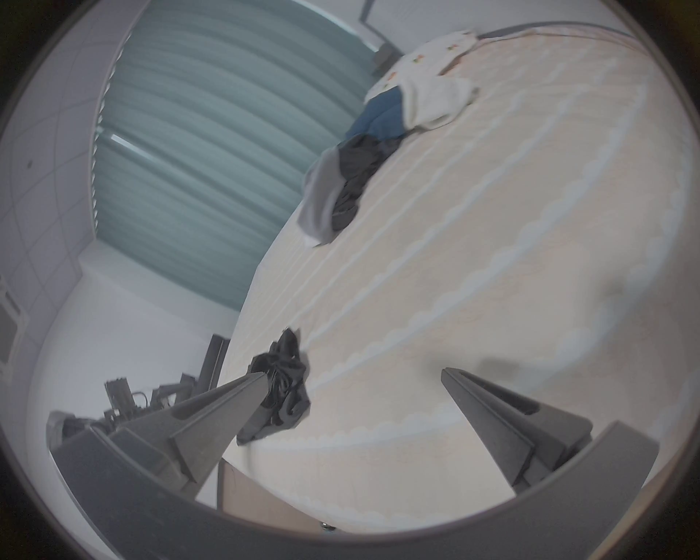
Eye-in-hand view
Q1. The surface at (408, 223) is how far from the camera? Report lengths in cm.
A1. 22.4 cm

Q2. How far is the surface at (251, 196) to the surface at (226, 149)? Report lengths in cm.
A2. 46.5 cm

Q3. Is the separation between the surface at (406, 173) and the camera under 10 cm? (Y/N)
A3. N

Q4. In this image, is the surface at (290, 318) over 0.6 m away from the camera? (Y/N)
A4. N

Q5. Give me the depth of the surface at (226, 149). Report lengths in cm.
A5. 118.8 cm

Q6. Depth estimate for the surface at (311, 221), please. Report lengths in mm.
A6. 373 mm

